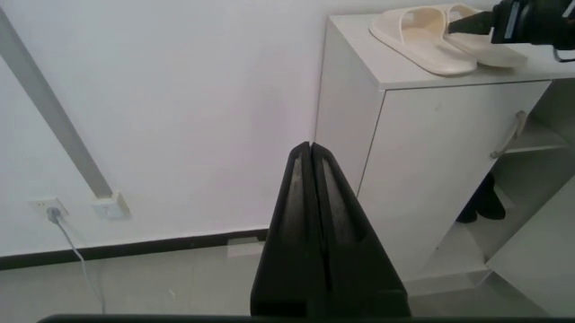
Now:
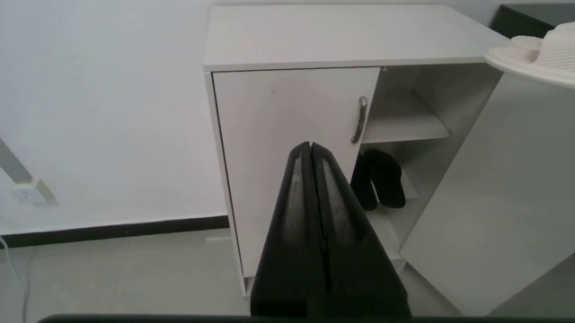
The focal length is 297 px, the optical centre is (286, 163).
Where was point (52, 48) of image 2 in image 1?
[157, 62]
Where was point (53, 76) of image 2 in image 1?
[152, 91]
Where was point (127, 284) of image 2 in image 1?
[200, 298]
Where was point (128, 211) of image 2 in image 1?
[198, 223]
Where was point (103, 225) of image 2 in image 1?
[171, 237]
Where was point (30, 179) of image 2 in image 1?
[110, 194]
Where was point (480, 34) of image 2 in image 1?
out of view
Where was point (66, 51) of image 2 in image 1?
[170, 65]
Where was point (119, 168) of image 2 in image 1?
[199, 181]
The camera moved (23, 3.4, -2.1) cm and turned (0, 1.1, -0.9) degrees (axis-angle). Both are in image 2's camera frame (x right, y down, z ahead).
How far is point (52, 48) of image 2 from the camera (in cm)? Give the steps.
In image 1: (157, 62)
Lens distortion: small
Corrected for the turn = (157, 62) rotated by (0, -1.1, 0.9) degrees = (152, 59)
Parallax in x = 152 - 52 = 100 px
Pixels from centre = 152 - 286 = -134 px
Depth = (focal length * move right - pixels from centre * move ahead) / parallax = (297 * 23 - (-134) * (-2.1)) / 100 = (6831 - 281.4) / 100 = 6549.6 / 100 = 65.5 cm
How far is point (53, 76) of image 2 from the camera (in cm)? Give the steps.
In image 1: (152, 91)
Lens distortion: small
Corrected for the turn = (152, 91) rotated by (0, -1.1, 0.9) degrees = (146, 88)
Parallax in x = 146 - 53 = 93 px
Pixels from centre = 146 - 286 = -140 px
Depth = (focal length * move right - pixels from centre * move ahead) / parallax = (297 * 23 - (-140) * (-2.1)) / 93 = (6831 - 294) / 93 = 6537 / 93 = 70.3 cm
